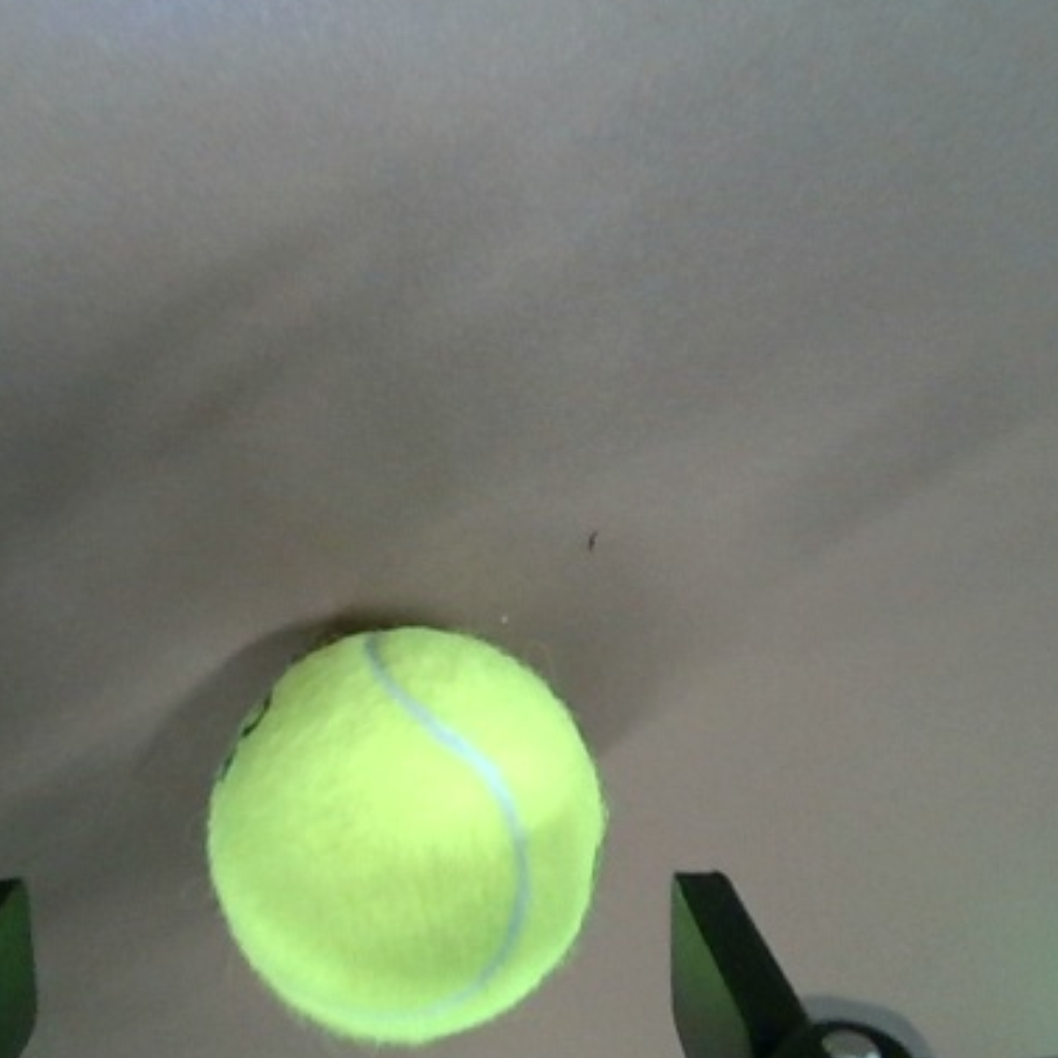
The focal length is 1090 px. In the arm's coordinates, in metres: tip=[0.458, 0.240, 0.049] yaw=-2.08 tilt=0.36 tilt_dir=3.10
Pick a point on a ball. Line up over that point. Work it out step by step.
Ball: at (408, 806)
Spot straight below the gripper: (353, 896)
Gap right in the picture ~ 0.009 m
Gap up in the picture ~ 0.012 m
Picture right, in the arm's axes = (cos(yaw), sin(yaw)) = (cos(-2.08), sin(-2.08)) = (-0.487, -0.873)
Picture up, in the arm's axes = (-sin(yaw), cos(yaw)) = (0.873, -0.487)
Move = gap right * picture right + gap up * picture up = 0.009 * (-0.487, -0.873) + 0.012 * (0.873, -0.487) = (0.006, -0.014) m
Goal = tip + move = (0.458, 0.240) + (0.006, -0.014) = (0.464, 0.226) m
Distance to move = sqrt(0.006**2 + (-0.014)**2) = 0.015 m
Already lined up (within 0.02 m)? 0.015 < 0.02, so yes
